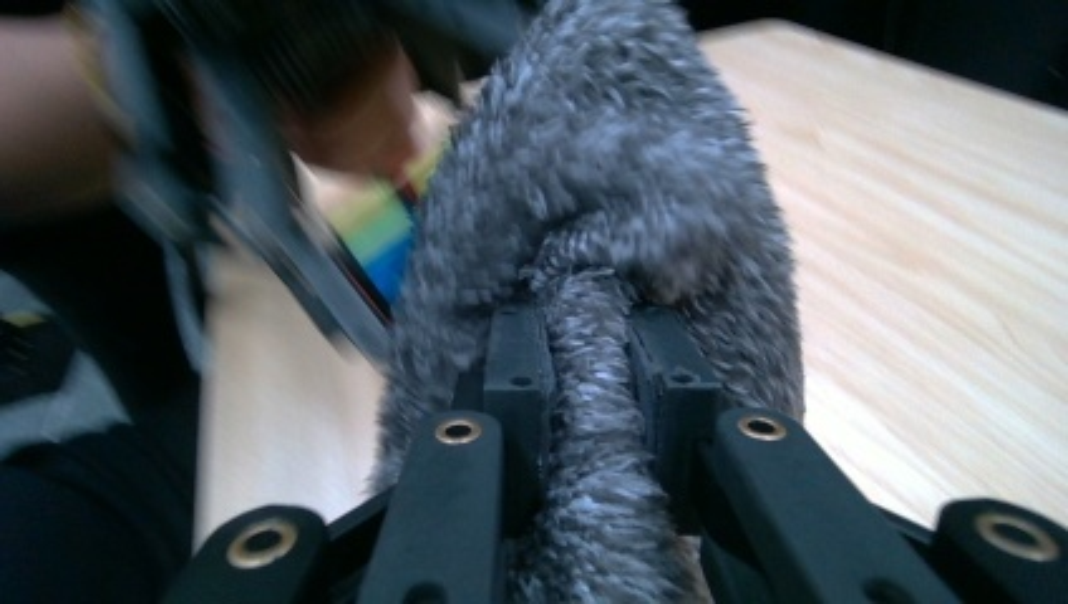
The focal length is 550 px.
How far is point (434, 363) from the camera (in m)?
0.095
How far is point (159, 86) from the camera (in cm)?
12.2
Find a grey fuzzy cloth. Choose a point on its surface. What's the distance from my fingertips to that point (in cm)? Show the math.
Where the fingertips would meet: at (575, 343), depth ≈ 11.2 cm
Grey fuzzy cloth: at (598, 207), depth ≈ 9.0 cm
Forward = object depth - fingertip depth = 9.0 - 11.2 = -2.2 cm
Right of the fingertips ≈ 0.2 cm
Down from the fingertips ≈ -2.4 cm
Distance = sqrt(forward^2 + right^2 + down^2) = sqrt((-2.2)^2 + 0.2^2 + (-2.4)^2) = 3.3 cm
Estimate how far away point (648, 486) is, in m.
0.076
